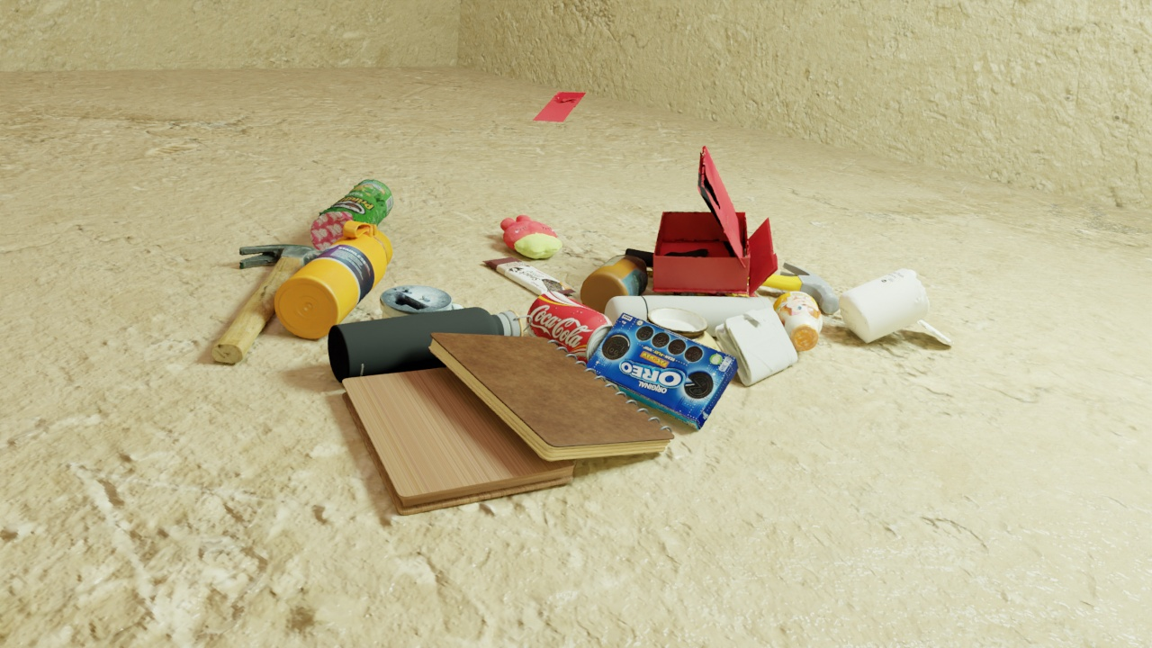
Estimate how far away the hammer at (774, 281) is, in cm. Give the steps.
Opposite edges: (627, 249), (838, 305)
True size across the view ~ 33.5 cm
Size in the image = sqrt((838 - 627)**2 + (305 - 249)**2) = 218 px
Focal length ~ 830 px
Depth = focal length * true size / size in the image = 830 * 33.5 / 218 = 127.5 cm
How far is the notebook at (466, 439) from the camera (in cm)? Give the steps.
Opposite edges: (374, 461), (574, 461)
True size across the view ~ 18.9 cm
Size in the image = 574 - 374 = 200 px
Depth = focal length * true size / size in the image = 830 * 18.9 / 200 = 78.4 cm
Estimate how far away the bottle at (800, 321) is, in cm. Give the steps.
Opposite edges: (783, 292), (812, 348)
True size across the view ~ 8.2 cm
Size in the image = sqrt((812 - 783)**2 + (348 - 292)**2) = 63 px
Depth = focal length * true size / size in the image = 830 * 8.2 / 63 = 108.0 cm
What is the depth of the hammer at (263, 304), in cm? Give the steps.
Opposite edges: (295, 244), (212, 360)
True size across the view ~ 17.2 cm
Size in the image = sqrt((295 - 212)**2 + (360 - 244)**2) = 143 px
Depth = focal length * true size / size in the image = 830 * 17.2 / 143 = 99.8 cm
